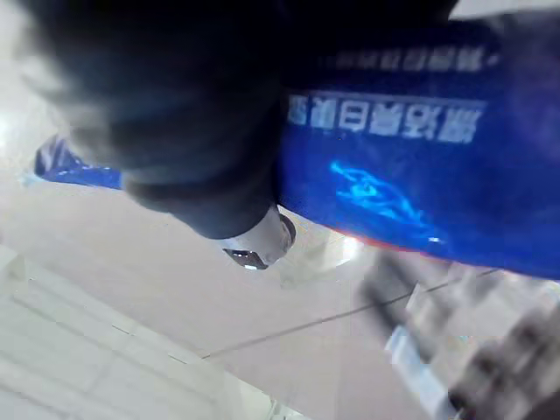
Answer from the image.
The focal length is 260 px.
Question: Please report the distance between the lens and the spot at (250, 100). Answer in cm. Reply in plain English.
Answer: From where the picture was taken, the spot at (250, 100) is about 6.2 centimeters away.

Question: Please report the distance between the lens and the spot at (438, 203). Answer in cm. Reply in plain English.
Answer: From where the picture was taken, the spot at (438, 203) is about 6.4 centimeters away.

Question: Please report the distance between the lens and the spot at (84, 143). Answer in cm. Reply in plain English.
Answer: From where the picture was taken, the spot at (84, 143) is about 6.2 centimeters away.

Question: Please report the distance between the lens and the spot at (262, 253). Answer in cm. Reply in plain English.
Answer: From where the picture was taken, the spot at (262, 253) is about 11.0 centimeters away.

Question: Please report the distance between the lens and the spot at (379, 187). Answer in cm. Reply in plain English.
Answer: From where the picture was taken, the spot at (379, 187) is about 7.0 centimeters away.

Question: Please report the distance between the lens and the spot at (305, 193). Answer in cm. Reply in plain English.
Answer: From where the picture was taken, the spot at (305, 193) is about 8.5 centimeters away.

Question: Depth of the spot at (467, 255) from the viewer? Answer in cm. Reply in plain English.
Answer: The photo places the spot at (467, 255) at a depth of 6.9 centimeters.

